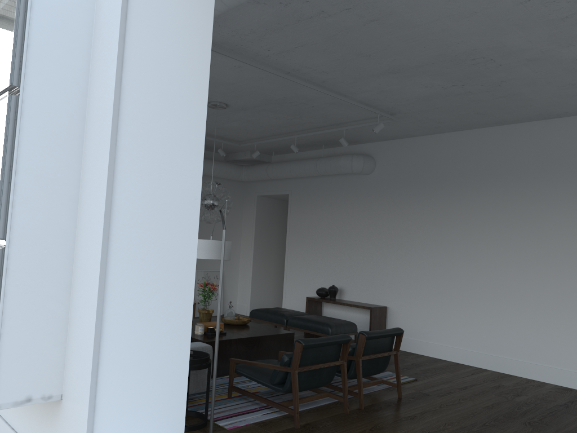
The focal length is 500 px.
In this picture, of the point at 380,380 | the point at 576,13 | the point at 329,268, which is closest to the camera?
the point at 576,13

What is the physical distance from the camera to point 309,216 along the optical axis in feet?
29.8

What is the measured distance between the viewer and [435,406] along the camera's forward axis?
4.79 m

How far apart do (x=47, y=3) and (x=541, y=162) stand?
577 centimetres

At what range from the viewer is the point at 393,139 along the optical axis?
7.89 meters

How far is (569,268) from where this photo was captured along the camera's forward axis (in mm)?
5935

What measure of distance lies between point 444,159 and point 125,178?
6.27 m

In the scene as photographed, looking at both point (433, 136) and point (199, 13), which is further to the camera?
point (433, 136)

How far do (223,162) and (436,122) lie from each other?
4.33 m

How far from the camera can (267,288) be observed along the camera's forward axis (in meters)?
10.4

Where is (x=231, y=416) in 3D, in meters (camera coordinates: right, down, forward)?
(-0.48, 1.66, 4.16)

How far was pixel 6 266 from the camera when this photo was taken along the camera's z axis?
2467 mm

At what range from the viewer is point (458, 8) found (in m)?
3.59

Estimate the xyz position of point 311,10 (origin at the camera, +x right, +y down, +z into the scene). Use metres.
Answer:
(0.18, -1.55, 3.76)

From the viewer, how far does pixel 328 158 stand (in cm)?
831

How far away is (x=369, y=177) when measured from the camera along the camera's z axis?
818 centimetres

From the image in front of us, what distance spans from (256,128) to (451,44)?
12.9 ft

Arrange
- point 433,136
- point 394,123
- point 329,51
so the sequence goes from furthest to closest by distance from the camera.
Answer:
point 433,136
point 394,123
point 329,51

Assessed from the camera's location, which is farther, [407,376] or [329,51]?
[407,376]

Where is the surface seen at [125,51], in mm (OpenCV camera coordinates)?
(-543, -551, 1670)

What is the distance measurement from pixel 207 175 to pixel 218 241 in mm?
4910

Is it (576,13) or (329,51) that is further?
(329,51)

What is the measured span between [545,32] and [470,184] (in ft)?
10.6
